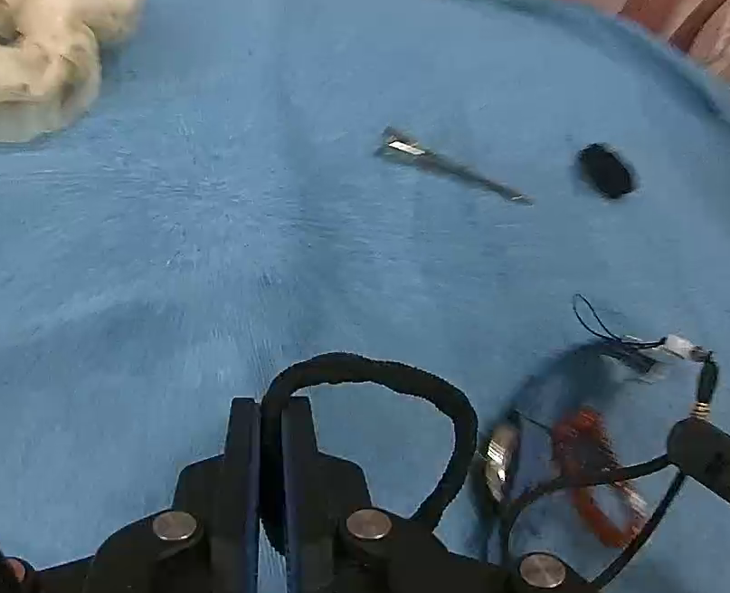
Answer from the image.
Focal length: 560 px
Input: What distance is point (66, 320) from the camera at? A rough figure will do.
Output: 15 centimeters
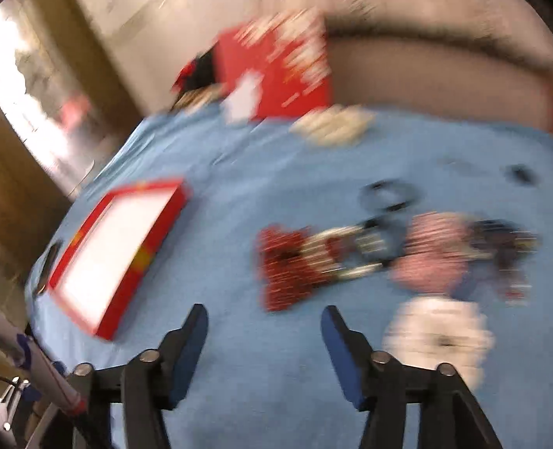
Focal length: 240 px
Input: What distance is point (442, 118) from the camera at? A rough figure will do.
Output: 38 centimeters
